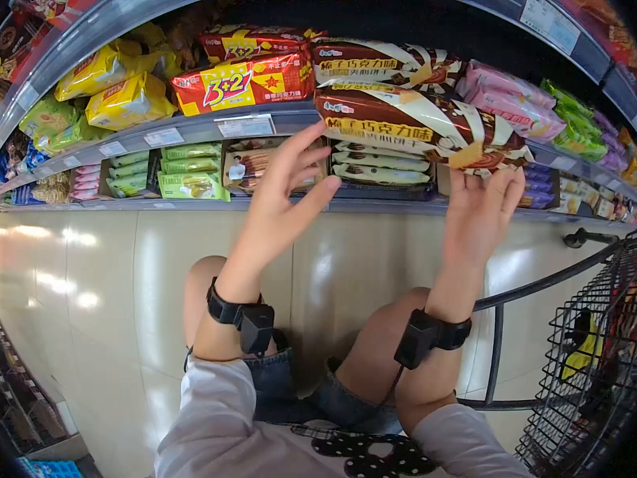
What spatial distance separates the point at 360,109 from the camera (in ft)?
0.566

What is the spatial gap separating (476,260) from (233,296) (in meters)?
0.246

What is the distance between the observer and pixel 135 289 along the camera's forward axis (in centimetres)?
206.3

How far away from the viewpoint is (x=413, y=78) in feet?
0.794

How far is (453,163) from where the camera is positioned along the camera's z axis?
0.186 metres

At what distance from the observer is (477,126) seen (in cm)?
14.4

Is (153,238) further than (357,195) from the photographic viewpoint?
Yes

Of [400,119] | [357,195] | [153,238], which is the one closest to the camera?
[400,119]

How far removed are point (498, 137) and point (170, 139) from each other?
1.350 feet

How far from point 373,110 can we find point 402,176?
1.017 feet

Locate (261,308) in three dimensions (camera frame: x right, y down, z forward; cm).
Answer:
(-5.8, 7.2, 24.1)

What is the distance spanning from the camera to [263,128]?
30.5cm

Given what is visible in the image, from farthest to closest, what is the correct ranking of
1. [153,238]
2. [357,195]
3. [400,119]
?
[153,238] > [357,195] > [400,119]

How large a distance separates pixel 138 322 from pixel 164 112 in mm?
3089

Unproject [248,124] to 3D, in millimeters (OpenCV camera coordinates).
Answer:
(-92, -153, 291)

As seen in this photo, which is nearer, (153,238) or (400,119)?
(400,119)

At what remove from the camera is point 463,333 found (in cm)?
23.3

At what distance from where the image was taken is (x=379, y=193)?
0.526m

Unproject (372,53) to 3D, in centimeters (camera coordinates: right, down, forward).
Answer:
(6.5, -21.0, 21.7)

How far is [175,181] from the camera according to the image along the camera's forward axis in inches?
19.57

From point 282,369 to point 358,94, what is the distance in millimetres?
440

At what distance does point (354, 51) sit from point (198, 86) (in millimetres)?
190
